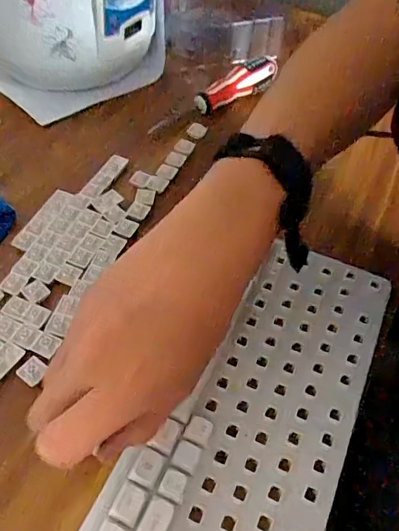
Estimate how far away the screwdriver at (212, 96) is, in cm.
49.8
